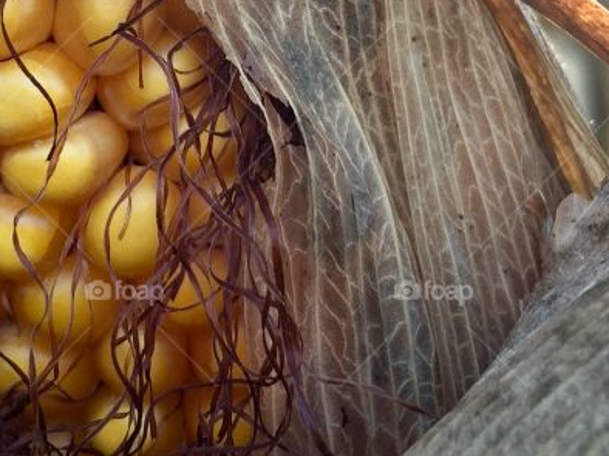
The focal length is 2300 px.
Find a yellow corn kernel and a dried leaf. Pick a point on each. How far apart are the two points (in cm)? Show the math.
Yellow corn kernel: at (70, 164), depth ≈ 22.1 cm
Dried leaf: at (330, 54), depth ≈ 22.3 cm
Offset across the image ≈ 2.7 cm
Depth offset = 22.3 − 22.1 = 0.2 cm
Total distance = √(offset across the image² + depth offset²) = √(2.7² + 0.2²) = 2.7 cm
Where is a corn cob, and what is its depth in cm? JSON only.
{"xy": [45, 133], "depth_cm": 22.2}
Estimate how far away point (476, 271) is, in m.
0.224
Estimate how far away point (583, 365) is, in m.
0.183
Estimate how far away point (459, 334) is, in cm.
22.1
